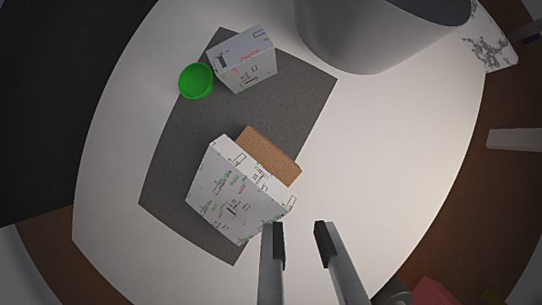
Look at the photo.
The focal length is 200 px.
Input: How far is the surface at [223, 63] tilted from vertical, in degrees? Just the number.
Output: 90
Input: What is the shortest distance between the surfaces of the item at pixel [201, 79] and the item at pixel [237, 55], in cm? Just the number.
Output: 1.6
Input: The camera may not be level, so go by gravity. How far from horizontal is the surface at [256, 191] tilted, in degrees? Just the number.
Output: 31
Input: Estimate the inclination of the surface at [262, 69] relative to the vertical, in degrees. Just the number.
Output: 0
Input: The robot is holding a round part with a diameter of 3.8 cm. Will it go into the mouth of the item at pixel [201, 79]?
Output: Yes.
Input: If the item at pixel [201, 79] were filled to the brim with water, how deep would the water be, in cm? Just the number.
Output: 1.6
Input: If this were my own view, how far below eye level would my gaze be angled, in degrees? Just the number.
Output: 85
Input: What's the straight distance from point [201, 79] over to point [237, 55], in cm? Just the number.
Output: 11.5
